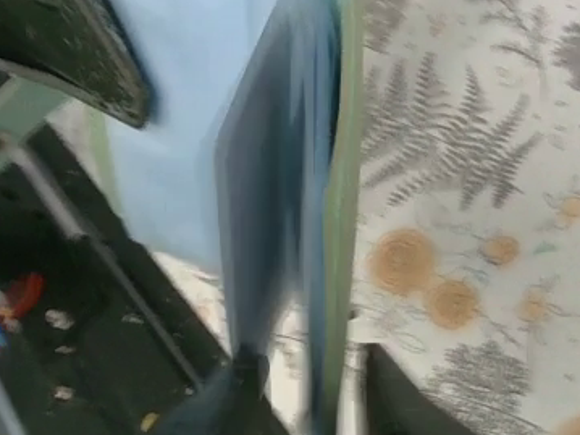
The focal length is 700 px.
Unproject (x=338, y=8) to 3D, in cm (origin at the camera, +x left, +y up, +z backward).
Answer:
(-1.0, 4.0, -13.9)

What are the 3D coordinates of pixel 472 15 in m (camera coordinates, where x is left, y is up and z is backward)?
(-0.115, 0.126, -0.443)

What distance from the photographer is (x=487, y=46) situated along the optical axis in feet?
1.41

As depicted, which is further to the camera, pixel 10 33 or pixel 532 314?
pixel 532 314

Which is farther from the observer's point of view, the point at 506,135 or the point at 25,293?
the point at 25,293

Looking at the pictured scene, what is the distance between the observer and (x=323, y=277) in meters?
0.14

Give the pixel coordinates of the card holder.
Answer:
(247,120)

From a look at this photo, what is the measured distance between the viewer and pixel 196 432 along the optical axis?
0.09 m

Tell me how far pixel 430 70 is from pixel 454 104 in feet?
0.10

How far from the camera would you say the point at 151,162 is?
0.658 ft

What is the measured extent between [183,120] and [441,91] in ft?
0.92

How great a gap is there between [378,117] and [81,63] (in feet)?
0.92

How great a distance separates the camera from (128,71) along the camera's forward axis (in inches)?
7.25

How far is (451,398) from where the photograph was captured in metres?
0.35

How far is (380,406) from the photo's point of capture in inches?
4.47

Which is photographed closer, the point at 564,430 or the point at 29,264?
the point at 564,430

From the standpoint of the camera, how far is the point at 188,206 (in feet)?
0.66

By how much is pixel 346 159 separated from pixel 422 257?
26.2cm
